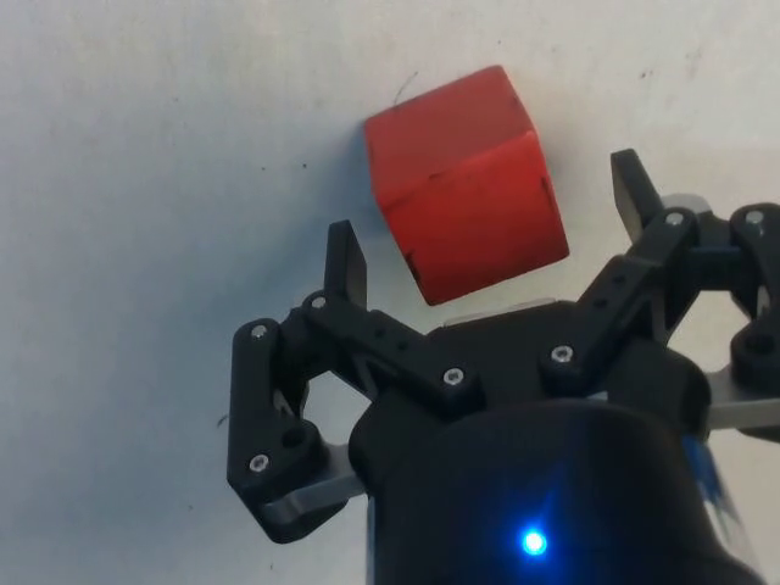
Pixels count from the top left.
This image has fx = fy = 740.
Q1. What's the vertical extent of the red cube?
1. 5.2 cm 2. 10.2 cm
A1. 1. 5.2 cm

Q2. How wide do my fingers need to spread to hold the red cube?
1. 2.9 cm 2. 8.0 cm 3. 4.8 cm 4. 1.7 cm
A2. 3. 4.8 cm

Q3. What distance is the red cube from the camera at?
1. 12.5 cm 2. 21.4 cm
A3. 2. 21.4 cm

